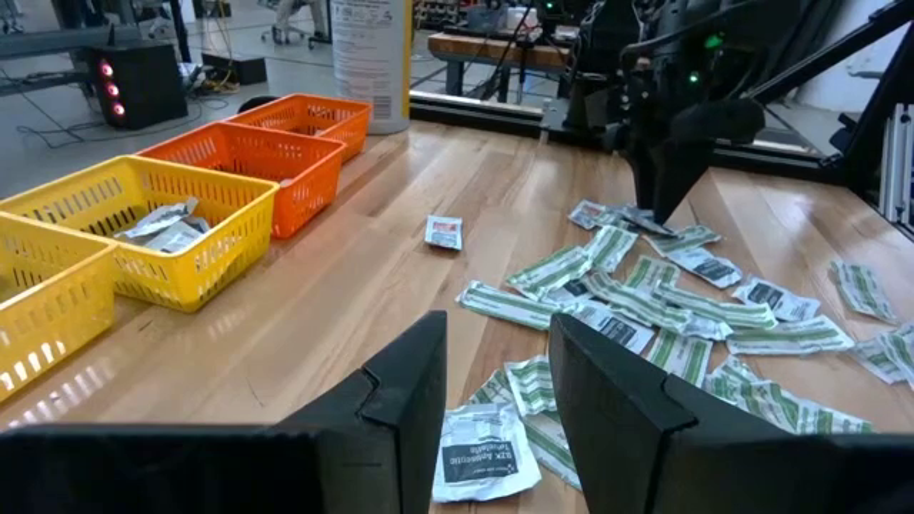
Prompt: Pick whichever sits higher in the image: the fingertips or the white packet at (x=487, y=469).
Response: The fingertips.

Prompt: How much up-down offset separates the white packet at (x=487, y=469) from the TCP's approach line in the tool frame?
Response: Down by 12 cm.

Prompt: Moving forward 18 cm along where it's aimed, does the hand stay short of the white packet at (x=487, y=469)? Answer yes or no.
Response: No.

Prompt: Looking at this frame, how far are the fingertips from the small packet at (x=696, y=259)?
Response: Approximately 38 cm.

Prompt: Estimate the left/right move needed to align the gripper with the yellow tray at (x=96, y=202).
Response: Left by 30 cm.

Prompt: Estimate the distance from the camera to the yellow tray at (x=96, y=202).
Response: Approximately 37 cm.

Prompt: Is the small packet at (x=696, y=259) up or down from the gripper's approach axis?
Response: Down.

